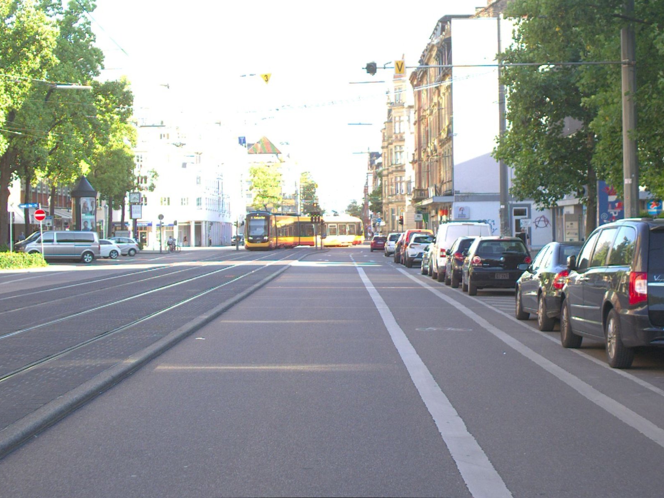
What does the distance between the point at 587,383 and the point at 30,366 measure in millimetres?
6133

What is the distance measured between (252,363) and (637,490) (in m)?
8.52

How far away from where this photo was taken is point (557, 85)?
162ft

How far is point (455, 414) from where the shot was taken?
12.3 metres

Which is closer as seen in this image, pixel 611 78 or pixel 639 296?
pixel 639 296

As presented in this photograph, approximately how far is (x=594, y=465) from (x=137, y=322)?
1494cm

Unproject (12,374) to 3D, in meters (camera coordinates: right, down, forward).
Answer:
(-3.38, 1.31, 15.02)

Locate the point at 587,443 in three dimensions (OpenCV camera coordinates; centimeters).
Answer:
(192, 145, 1070)

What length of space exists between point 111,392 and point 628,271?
21.3 ft

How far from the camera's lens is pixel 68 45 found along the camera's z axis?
75795mm

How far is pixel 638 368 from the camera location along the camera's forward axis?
1633cm

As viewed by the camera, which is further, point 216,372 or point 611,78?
point 611,78

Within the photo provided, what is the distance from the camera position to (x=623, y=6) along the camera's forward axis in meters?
34.5

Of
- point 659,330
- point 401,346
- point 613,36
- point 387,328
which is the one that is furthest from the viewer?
point 613,36

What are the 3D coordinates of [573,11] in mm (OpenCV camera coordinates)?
(5690, -5556, 33512)

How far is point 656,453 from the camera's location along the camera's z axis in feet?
33.4

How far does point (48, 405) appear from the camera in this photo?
1183cm

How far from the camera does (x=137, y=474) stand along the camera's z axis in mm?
9039

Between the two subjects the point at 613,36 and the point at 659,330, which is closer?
the point at 659,330

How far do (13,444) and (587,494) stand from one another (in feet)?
12.8

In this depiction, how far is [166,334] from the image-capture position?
65.8 feet

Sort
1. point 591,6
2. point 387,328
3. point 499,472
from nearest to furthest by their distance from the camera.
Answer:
1. point 499,472
2. point 387,328
3. point 591,6

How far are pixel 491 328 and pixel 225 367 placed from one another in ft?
26.3
